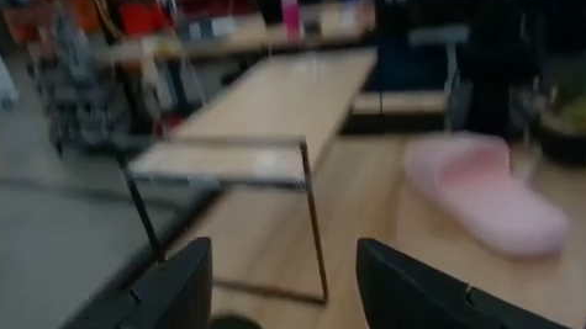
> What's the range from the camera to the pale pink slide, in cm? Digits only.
49.6
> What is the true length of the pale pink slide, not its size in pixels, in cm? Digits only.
21.3
